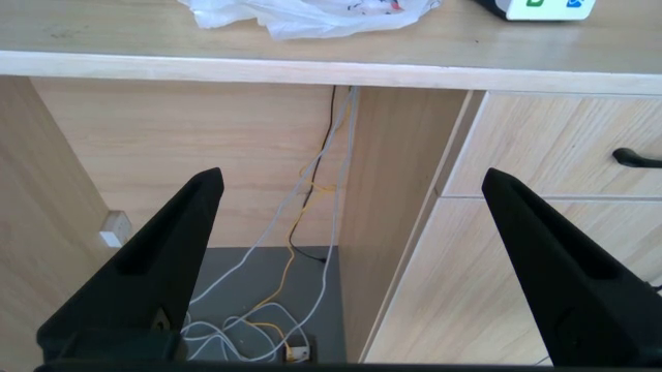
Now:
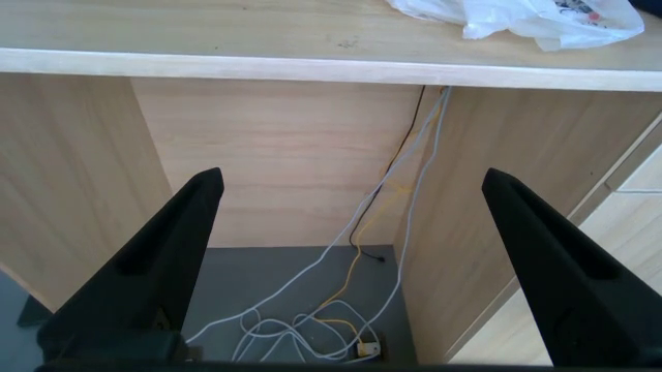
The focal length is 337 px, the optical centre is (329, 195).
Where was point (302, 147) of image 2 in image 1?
[222, 146]
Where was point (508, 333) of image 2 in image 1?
[408, 342]
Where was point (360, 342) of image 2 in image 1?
[287, 346]
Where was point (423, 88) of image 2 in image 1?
[334, 86]
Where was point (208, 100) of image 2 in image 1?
[115, 98]
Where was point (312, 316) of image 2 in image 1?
[244, 319]
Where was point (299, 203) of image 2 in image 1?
[232, 202]
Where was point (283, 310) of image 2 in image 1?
[214, 313]
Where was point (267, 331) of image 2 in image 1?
[195, 334]
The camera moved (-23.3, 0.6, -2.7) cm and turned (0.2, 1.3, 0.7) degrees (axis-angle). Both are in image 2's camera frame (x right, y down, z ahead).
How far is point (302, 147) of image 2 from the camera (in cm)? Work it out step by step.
Same point in image 1: (222, 146)
Lens distortion: small
Corrected for the turn = (222, 146) rotated by (-0.2, -1.3, -0.7) degrees = (213, 148)
Disparity in x = 213 − 302 = -89 px
Pixels from centre = 213 − 329 = -116 px
Depth = (focal length × move right − pixels from centre × move ahead) / disparity = (337 × (-23.3) − (-116) × (-2.7)) / (-89) = (-7852.1 − 313.2) / (-89) = -8165.3 / (-89) = 91.7 cm
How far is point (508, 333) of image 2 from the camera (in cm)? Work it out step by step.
Same point in image 1: (408, 342)
Lens distortion: small
Corrected for the turn = (408, 342) rotated by (-0.2, -1.3, -0.7) degrees = (402, 342)
Disparity in x = 402 − 508 = -106 px
Pixels from centre = 402 − 329 = 73 px
Depth = (focal length × move right − pixels from centre × move ahead) / disparity = (337 × (-23.3) − 73 × (-2.7)) / (-106) = (-7852.1 − (-197.1)) / (-106) = -7655 / (-106) = 72.2 cm
